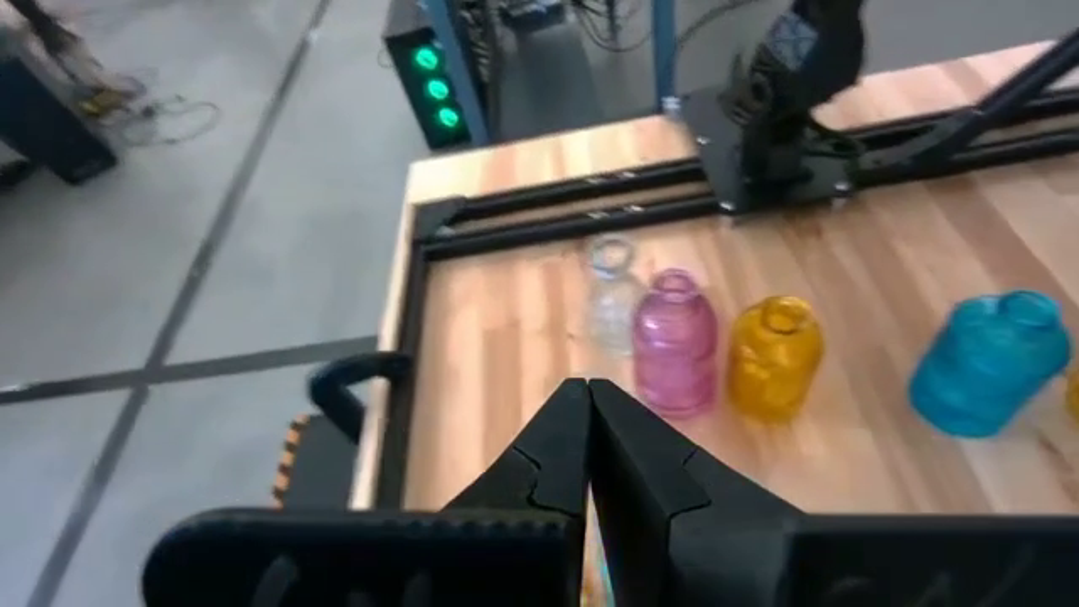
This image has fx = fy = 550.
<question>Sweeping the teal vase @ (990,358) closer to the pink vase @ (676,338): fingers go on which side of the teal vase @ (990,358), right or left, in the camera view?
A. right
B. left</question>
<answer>A</answer>
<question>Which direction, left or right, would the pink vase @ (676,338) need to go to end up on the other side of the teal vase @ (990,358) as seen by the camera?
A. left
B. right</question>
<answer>B</answer>
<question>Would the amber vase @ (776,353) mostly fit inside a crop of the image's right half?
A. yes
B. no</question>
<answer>A</answer>
